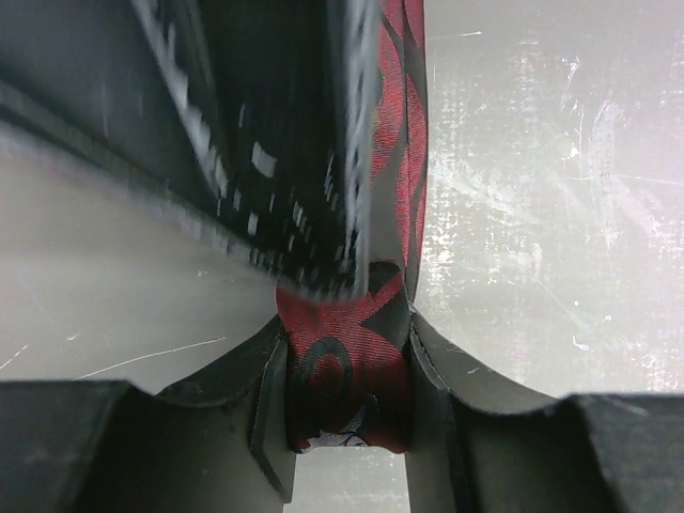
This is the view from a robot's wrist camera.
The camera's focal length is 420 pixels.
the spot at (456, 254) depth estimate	0.15 m
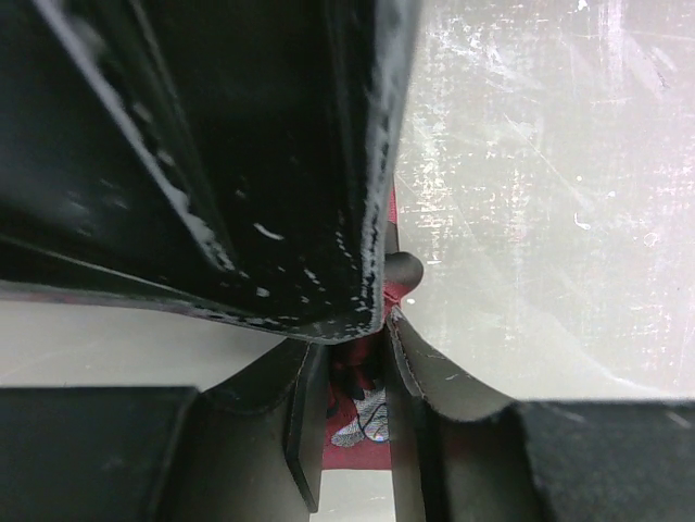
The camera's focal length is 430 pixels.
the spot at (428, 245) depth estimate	0.15 m
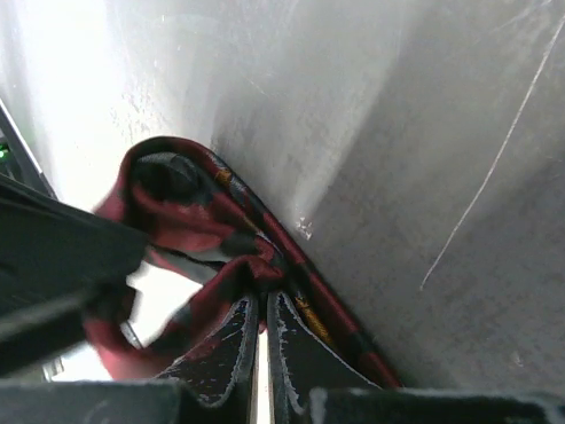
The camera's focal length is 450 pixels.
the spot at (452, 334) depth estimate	0.10 m
